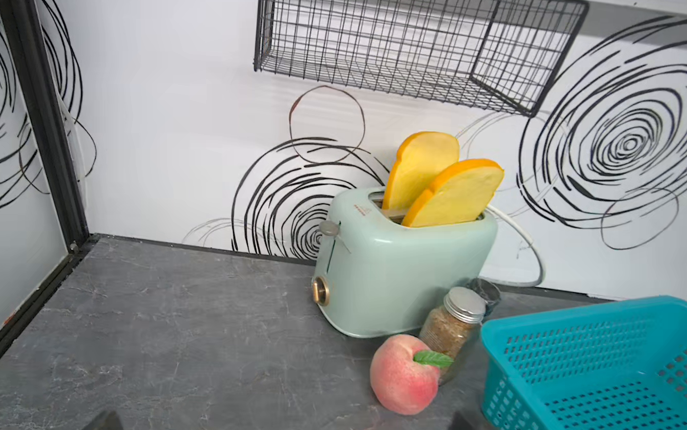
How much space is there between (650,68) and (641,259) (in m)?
0.341

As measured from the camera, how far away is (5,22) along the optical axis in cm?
37.5

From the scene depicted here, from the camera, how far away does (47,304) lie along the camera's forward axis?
394mm

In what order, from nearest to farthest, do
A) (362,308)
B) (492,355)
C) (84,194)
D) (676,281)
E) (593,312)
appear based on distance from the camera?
(492,355), (362,308), (593,312), (84,194), (676,281)

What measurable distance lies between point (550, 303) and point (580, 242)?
5.22 inches

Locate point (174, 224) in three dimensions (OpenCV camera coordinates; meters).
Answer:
(-0.307, 0.017, 0.576)

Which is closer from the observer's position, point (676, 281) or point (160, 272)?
point (160, 272)

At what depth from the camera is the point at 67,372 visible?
333mm

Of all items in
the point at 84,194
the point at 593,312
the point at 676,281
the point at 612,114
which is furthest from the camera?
the point at 676,281

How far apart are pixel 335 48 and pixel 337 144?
5.26 inches

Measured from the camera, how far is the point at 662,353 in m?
0.541

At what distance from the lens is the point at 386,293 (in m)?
0.436

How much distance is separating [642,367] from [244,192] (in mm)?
629

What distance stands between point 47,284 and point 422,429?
21.89 inches

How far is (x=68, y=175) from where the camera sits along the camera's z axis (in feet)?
1.590

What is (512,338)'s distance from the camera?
421 mm

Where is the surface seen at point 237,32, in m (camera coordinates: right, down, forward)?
(-0.151, -0.239, 0.472)

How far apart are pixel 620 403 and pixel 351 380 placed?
356mm

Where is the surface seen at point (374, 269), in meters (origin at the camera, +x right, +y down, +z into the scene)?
(0.033, 0.061, 0.413)

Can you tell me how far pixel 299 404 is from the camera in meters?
0.381

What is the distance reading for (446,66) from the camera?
1.756 feet

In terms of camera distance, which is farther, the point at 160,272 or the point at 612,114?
the point at 612,114

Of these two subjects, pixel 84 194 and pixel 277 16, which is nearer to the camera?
pixel 277 16
